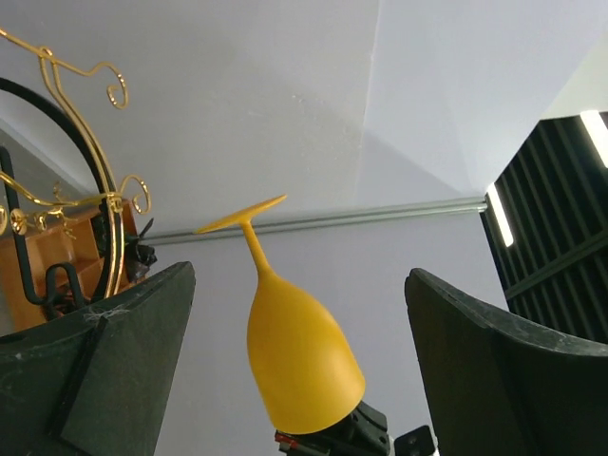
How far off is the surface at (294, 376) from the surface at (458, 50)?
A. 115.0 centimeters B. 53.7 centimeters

B

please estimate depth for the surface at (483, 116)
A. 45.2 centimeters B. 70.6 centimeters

B

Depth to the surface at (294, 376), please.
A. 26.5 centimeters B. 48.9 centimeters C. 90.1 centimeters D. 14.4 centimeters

A

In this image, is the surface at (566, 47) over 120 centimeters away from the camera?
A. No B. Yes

A

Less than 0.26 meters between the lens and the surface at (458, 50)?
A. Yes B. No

B

